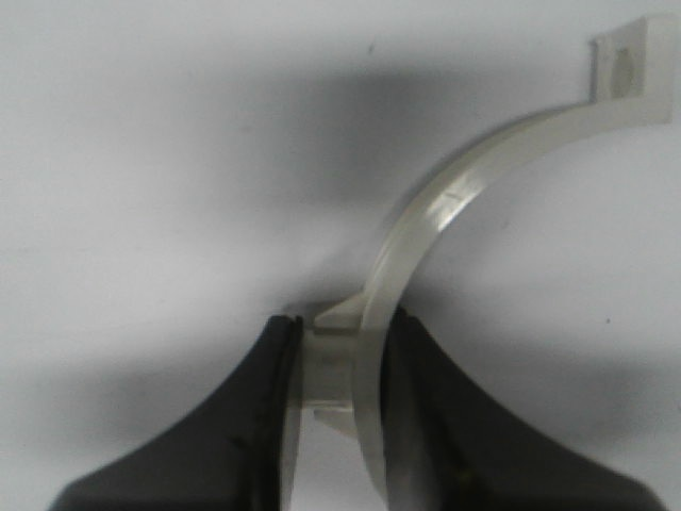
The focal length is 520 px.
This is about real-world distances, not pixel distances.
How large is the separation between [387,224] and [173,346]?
63 millimetres

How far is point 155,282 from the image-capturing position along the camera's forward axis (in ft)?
0.430

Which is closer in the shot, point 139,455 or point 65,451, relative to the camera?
point 139,455

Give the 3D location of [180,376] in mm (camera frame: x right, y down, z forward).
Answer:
(-41, 37, 135)

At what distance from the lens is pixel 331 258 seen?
133mm

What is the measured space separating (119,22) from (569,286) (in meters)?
0.130

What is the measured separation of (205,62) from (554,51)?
8.5 centimetres

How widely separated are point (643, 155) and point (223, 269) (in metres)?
0.111

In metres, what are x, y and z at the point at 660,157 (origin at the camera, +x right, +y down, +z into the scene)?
(0.082, -0.019, 0.135)

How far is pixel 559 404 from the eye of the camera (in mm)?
143

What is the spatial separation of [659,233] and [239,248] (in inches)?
4.30

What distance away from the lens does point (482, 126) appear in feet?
0.428

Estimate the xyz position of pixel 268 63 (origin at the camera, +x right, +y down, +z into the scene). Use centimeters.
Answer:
(-1.7, -4.0, 12.6)

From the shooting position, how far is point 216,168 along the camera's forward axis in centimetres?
12.8

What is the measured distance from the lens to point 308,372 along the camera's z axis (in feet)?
0.408

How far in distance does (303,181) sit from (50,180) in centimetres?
6.0

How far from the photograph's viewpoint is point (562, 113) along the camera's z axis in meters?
0.118

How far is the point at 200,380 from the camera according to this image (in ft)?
0.444

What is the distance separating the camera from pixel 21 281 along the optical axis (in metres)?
0.129

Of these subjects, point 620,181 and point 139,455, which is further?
point 620,181

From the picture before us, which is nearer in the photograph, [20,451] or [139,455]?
[139,455]
